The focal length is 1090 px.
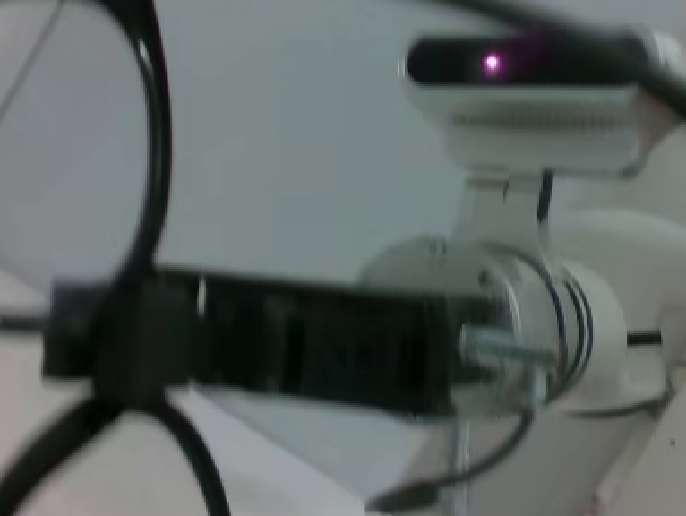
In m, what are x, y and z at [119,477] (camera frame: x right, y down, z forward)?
(-0.118, 0.116, 0.586)

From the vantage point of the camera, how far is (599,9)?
2.409ft

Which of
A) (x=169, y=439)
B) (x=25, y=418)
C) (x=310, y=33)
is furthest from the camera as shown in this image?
(x=310, y=33)

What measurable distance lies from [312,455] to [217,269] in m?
0.150

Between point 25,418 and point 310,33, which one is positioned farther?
point 310,33

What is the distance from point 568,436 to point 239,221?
3.713 ft

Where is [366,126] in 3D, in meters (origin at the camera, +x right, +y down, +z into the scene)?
(0.016, -0.093, 0.763)

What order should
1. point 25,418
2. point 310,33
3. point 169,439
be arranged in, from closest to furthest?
1. point 25,418
2. point 169,439
3. point 310,33

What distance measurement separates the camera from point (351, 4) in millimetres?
759

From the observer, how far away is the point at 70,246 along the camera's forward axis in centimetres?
80.2

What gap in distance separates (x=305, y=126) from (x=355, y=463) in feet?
0.797

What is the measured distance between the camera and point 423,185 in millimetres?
761

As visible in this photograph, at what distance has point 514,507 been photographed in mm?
1788

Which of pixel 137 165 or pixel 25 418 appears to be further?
pixel 137 165

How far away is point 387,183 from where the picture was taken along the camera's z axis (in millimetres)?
764

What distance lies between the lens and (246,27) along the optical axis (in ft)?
2.532

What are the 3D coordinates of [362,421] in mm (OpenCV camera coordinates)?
(14, 117, 781)

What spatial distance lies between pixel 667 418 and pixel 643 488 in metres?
0.118

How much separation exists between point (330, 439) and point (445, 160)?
0.708 feet

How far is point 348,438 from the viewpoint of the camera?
2.566ft

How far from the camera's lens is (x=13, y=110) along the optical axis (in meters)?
0.805

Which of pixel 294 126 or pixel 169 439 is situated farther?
pixel 294 126

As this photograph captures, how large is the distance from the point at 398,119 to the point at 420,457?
0.244 metres
